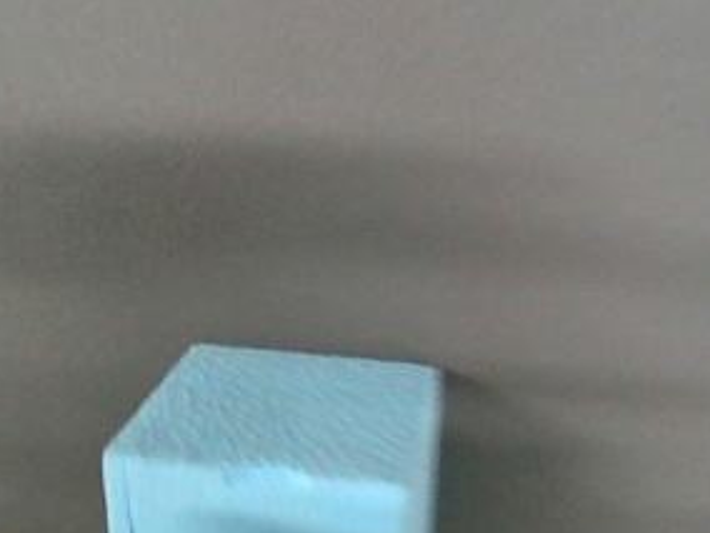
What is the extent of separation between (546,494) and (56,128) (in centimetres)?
14.0

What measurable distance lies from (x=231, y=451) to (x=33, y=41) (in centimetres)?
10.5

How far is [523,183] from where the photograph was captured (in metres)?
0.207

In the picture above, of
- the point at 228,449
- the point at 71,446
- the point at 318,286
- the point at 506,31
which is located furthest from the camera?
the point at 71,446

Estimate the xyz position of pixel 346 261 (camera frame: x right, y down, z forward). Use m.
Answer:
(-0.002, -0.001, 0.217)

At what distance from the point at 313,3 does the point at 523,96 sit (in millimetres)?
48

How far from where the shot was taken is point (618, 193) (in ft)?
0.670

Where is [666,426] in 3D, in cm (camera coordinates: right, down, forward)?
(6.9, 3.6, 21.7)

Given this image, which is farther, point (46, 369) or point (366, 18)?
point (46, 369)

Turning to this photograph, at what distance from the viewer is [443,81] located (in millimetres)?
203

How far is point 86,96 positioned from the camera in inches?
8.45

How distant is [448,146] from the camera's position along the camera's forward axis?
0.207m

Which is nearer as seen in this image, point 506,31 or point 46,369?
point 506,31

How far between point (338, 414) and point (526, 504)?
0.062m

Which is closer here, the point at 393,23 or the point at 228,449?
the point at 228,449

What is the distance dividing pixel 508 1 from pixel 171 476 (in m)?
0.114

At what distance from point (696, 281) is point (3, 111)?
15.8cm

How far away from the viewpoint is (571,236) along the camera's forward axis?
0.683 ft

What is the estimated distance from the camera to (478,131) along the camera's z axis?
20.5 centimetres

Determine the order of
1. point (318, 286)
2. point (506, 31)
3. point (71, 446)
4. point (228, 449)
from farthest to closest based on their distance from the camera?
point (71, 446) → point (318, 286) → point (506, 31) → point (228, 449)

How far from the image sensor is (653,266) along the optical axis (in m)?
0.208

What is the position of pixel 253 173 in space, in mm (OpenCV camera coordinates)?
(-22, -21, 214)

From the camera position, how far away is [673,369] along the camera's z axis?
8.39 inches
